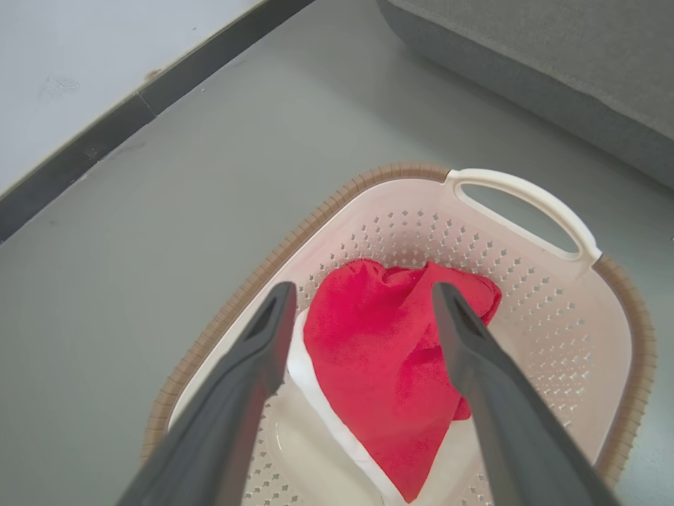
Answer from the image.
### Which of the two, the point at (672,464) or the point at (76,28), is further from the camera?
the point at (76,28)

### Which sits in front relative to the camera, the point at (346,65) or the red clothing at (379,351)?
the red clothing at (379,351)

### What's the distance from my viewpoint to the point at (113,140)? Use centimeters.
roughly 54.4 cm

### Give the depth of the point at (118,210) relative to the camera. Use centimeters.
roughly 53.3 cm

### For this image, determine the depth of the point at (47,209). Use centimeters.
roughly 53.7 cm

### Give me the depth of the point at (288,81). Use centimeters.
roughly 57.9 cm

